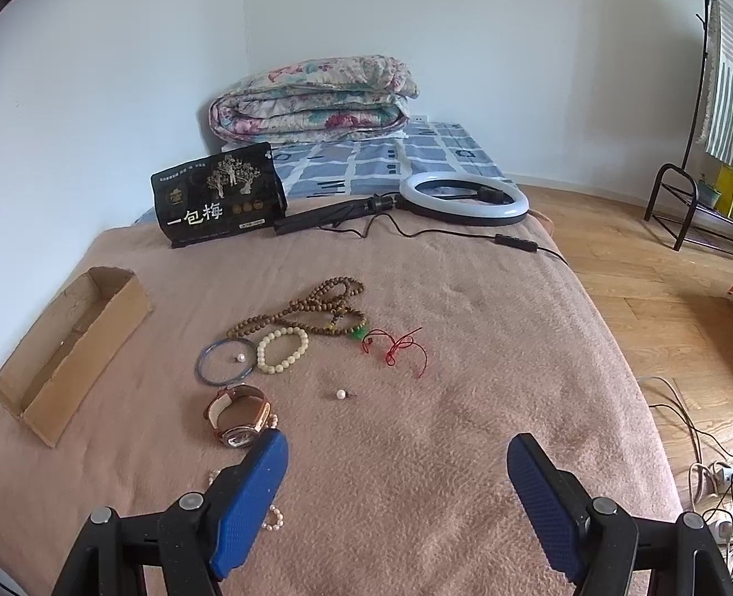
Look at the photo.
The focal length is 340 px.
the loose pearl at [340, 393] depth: 30.3 cm
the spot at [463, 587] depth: 16.7 cm
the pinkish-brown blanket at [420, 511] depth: 21.6 cm
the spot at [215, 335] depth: 38.1 cm
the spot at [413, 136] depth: 121.6 cm
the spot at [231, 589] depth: 17.0 cm
